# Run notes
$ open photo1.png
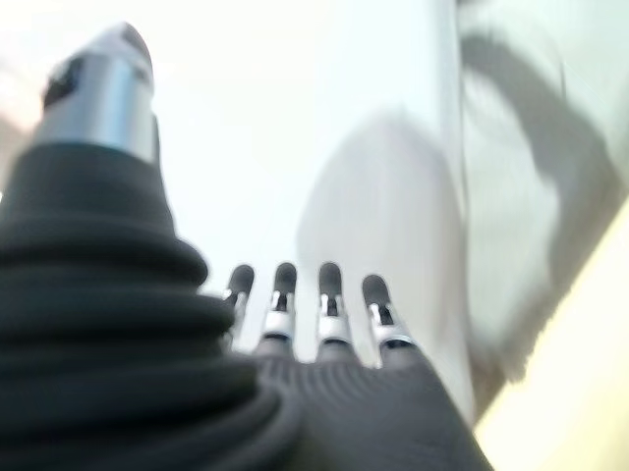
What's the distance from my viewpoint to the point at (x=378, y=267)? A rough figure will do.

It's roughly 0.26 m from the lens.

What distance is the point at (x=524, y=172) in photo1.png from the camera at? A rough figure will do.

0.31 m from the camera.

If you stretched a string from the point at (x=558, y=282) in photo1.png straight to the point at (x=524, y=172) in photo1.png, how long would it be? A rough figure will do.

About 0.14 m, straight-line.

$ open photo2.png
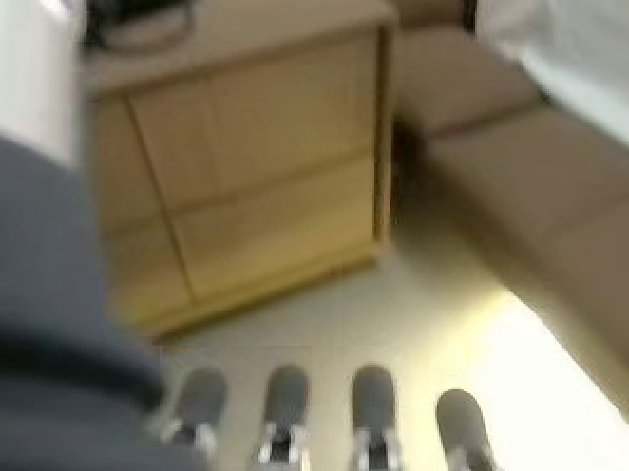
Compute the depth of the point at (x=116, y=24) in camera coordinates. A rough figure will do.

It's about 0.59 m away.

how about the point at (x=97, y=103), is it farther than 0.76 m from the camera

No.

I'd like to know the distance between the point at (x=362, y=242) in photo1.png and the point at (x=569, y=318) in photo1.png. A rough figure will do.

The distance is about 0.28 m.

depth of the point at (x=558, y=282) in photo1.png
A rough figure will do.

About 0.33 m from the camera.

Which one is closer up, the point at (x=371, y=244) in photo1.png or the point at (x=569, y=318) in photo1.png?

That would be the point at (x=371, y=244) in photo1.png.

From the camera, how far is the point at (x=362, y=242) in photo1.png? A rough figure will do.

It's about 0.26 m away.

